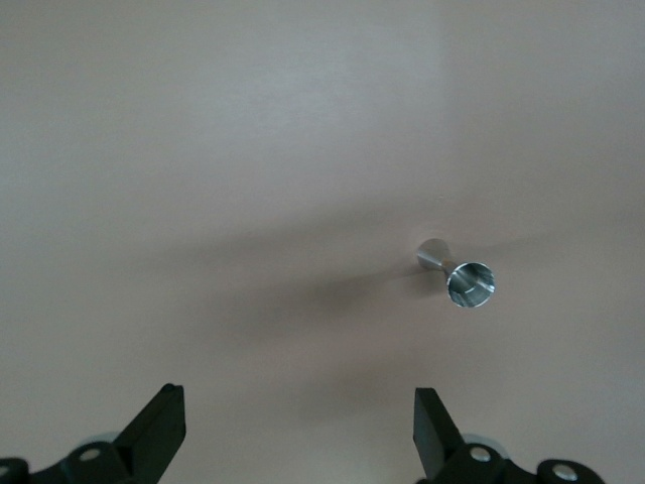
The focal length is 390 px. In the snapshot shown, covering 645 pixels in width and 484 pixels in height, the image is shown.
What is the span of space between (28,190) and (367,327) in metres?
0.42

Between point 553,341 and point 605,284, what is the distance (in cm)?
10.0

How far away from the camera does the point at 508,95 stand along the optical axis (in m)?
0.45

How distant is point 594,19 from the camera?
0.43 meters

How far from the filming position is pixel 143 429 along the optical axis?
4.64 inches

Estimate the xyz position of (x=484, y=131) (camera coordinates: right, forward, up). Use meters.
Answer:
(0.185, 0.454, 0.134)

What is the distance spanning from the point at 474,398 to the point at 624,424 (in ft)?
0.79

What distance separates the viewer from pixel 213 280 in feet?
1.55

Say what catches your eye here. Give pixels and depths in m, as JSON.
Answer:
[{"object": "jigger", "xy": [460, 275], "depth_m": 0.393}]

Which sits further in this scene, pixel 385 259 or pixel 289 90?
pixel 385 259

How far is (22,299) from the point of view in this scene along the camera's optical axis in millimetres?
459

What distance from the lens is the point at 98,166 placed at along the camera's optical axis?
430 millimetres

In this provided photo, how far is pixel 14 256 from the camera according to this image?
446 millimetres

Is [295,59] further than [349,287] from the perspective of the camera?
No

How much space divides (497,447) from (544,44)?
536 mm

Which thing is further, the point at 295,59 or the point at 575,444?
the point at 575,444

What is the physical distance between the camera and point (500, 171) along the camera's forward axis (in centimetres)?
46.7

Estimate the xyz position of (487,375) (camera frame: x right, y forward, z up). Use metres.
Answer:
(0.222, 0.536, -0.178)
